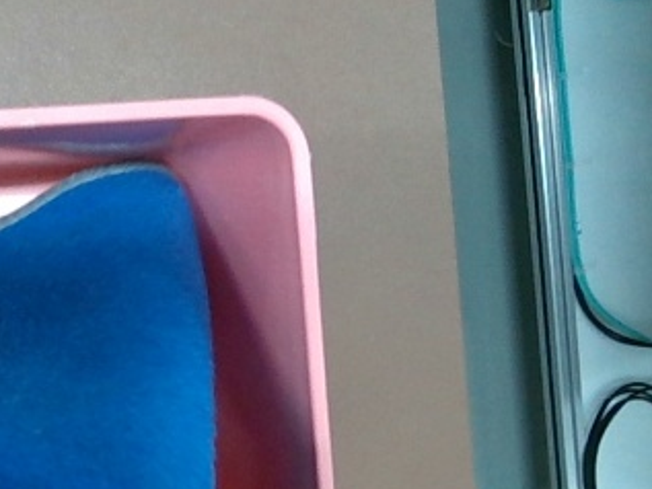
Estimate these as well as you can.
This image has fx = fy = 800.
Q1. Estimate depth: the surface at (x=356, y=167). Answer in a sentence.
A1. From the look of it, the surface at (x=356, y=167) is 0.31 meters from the camera.

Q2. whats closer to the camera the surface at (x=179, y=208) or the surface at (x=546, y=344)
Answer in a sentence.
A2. Between the surface at (x=179, y=208) and the surface at (x=546, y=344), the lens is nearest to the surface at (x=179, y=208).

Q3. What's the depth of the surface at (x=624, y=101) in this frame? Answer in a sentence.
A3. In camera coordinates, the surface at (x=624, y=101) has a depth of 1.22 meters.

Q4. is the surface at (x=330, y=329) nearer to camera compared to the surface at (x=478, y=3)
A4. yes

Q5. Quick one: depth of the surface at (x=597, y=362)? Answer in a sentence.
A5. The camera sees the surface at (x=597, y=362) at a depth of 1.23 meters.

